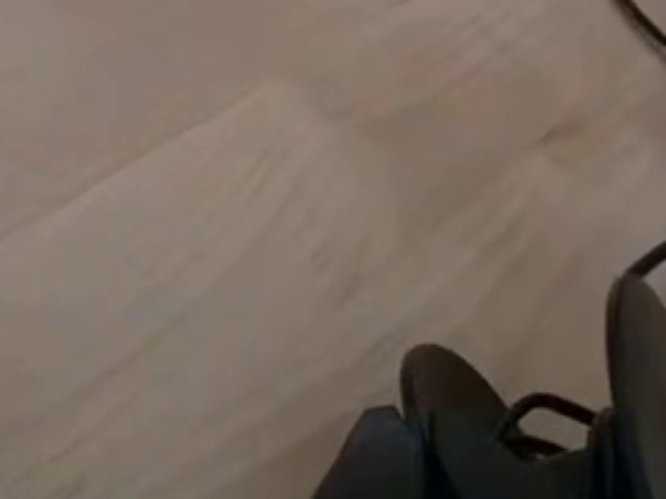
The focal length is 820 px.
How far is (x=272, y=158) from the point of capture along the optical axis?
0.522ft

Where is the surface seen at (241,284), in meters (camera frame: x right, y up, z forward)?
(-0.016, -0.006, 0.146)

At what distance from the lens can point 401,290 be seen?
0.156 metres

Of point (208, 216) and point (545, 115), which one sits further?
point (545, 115)

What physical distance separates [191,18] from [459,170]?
0.205 ft

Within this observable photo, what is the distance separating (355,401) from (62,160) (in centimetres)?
6.6

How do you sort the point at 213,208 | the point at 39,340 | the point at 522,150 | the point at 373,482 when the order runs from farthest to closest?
the point at 522,150
the point at 213,208
the point at 39,340
the point at 373,482

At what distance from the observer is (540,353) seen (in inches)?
6.29

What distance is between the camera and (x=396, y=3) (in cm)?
18.8

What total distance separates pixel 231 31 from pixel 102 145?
0.127 feet

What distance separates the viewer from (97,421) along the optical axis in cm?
12.7

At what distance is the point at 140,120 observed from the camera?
154mm

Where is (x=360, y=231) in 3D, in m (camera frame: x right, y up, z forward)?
(0.005, 0.003, 0.159)

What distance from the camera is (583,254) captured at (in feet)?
0.573

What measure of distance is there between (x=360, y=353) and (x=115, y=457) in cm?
4.6

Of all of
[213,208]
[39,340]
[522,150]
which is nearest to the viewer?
[39,340]

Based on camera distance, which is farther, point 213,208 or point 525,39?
point 525,39

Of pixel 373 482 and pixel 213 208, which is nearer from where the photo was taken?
pixel 373 482

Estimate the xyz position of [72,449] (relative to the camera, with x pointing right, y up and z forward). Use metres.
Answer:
(-0.040, -0.031, 0.124)

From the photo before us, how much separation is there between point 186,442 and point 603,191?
0.110 meters

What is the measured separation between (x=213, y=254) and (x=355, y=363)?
32 millimetres

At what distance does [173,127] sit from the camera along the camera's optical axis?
0.155 meters

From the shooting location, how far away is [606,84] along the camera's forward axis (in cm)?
20.0
